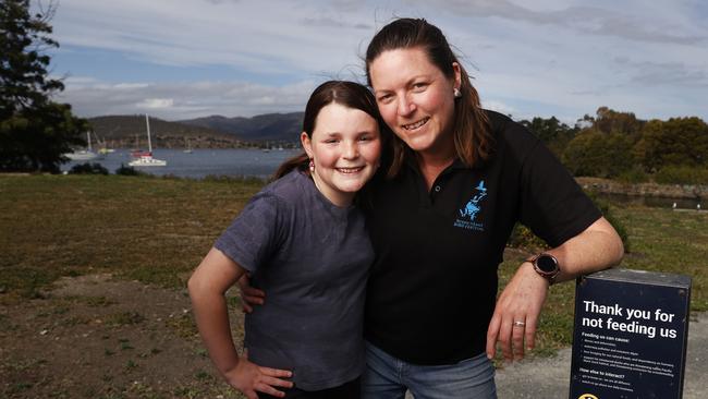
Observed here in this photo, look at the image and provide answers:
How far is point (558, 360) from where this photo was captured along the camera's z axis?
18.2 feet

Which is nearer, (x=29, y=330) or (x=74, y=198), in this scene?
(x=29, y=330)

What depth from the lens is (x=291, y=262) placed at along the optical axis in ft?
6.72

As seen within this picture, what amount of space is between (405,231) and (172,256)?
8795mm

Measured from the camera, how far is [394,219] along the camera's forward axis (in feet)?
7.04

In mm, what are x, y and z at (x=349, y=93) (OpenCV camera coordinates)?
(-17, -361, 2029)

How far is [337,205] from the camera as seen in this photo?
2.14 m

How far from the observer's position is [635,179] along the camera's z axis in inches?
2158

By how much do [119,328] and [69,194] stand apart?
50.5 ft

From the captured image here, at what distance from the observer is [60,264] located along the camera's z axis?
9211 mm

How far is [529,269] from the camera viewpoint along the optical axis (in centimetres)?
193

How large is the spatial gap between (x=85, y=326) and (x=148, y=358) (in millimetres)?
1266

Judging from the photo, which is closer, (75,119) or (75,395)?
(75,395)

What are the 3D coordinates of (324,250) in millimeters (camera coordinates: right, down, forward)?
(-104, 177, 2080)

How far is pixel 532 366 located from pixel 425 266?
3.78 m

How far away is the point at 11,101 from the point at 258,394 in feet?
116

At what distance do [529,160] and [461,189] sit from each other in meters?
0.25

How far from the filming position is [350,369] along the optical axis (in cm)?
220

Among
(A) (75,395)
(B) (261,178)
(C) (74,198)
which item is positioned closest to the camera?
(A) (75,395)

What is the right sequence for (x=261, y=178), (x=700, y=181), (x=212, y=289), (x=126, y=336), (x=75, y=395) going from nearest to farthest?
(x=212, y=289) < (x=75, y=395) < (x=126, y=336) < (x=261, y=178) < (x=700, y=181)

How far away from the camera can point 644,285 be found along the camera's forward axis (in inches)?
69.1

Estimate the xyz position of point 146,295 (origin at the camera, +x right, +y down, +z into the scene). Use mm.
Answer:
(-2644, 1228, 7602)

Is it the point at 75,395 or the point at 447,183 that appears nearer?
the point at 447,183
